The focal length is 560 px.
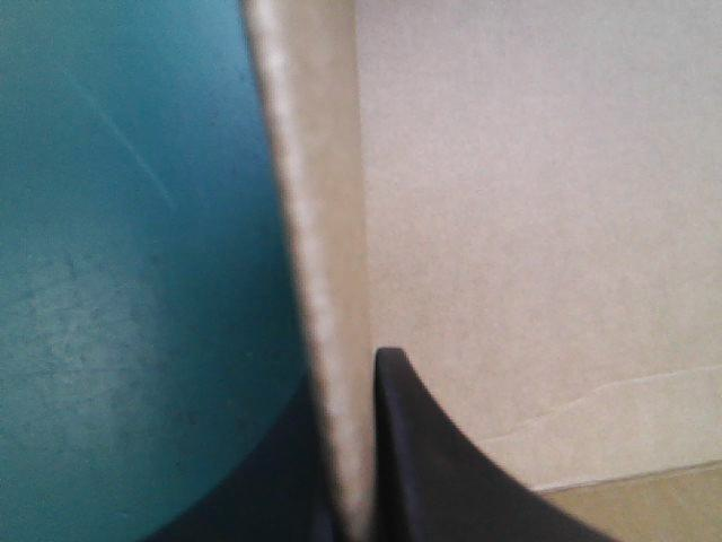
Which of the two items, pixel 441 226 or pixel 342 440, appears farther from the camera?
pixel 441 226

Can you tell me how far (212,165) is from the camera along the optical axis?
0.195 metres

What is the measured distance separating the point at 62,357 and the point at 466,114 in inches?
6.63

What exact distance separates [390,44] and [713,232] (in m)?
0.138

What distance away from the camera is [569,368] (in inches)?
8.42

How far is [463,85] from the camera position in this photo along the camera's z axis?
200 millimetres

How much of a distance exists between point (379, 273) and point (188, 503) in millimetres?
111

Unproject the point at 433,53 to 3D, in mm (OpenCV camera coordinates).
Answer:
(27, -67, 198)

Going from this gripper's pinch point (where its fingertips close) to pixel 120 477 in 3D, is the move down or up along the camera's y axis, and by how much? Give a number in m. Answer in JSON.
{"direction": "down", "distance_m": 0.054}

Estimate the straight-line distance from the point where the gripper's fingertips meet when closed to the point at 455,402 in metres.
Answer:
0.102

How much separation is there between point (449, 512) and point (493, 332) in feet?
0.502

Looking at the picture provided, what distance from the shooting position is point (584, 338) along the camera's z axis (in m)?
0.213

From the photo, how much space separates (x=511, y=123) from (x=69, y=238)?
0.161 m

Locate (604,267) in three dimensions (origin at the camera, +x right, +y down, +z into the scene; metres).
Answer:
(0.093, 0.009, 0.210)

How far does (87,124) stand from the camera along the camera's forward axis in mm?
191

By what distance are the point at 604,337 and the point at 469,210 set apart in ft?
0.234

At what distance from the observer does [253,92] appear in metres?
0.193

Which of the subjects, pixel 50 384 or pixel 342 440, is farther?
pixel 50 384

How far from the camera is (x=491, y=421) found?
0.214 meters

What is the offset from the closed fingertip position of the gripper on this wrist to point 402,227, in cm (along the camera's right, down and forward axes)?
(1.5, -3.7, 8.5)

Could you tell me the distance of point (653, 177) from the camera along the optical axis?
0.680ft

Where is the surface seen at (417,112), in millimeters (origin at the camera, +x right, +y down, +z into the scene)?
(22, -47, 201)

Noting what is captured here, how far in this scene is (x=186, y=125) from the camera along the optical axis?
0.193 meters

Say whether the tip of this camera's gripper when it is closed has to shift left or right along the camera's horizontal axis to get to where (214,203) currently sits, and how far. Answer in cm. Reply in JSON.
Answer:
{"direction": "left", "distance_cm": 5.2}

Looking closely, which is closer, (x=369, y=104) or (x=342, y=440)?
(x=342, y=440)
